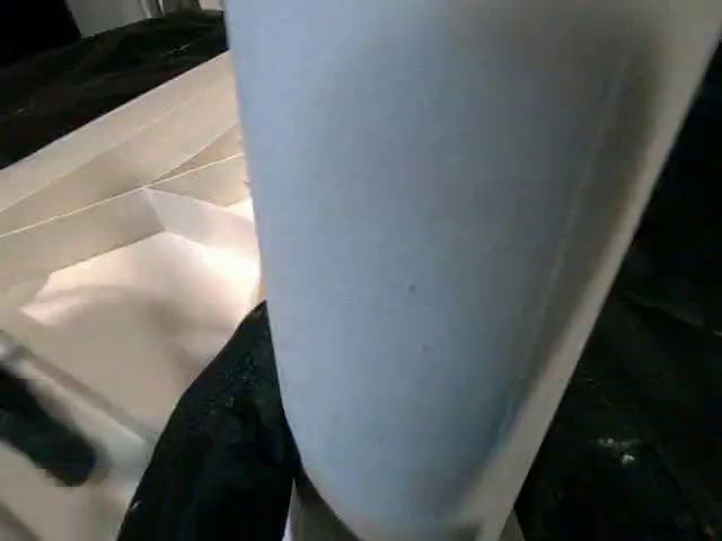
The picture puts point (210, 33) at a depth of 70 centimetres.
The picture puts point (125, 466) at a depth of 20 centimetres.
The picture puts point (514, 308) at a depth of 5 centimetres.
